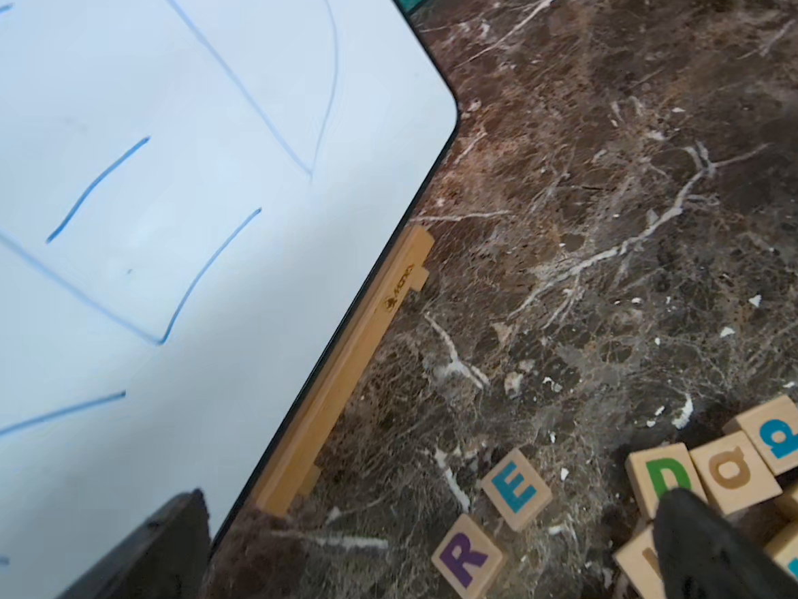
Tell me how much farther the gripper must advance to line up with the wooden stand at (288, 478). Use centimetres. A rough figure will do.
Approximately 12 centimetres.
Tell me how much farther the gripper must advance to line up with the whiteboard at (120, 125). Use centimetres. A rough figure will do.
Approximately 16 centimetres.
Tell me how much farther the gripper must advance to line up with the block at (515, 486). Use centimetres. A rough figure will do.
Approximately 11 centimetres.
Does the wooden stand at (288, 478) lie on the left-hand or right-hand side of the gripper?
Left.
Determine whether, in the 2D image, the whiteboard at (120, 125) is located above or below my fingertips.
Above.
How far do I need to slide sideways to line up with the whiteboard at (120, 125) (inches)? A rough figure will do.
Left 6 inches.
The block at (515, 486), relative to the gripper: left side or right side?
Right.
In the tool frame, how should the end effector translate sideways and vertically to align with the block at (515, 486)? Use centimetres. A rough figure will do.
Right 5 centimetres; down 14 centimetres.
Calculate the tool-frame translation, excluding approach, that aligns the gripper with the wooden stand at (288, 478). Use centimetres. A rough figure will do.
Left 8 centimetres; down 14 centimetres.
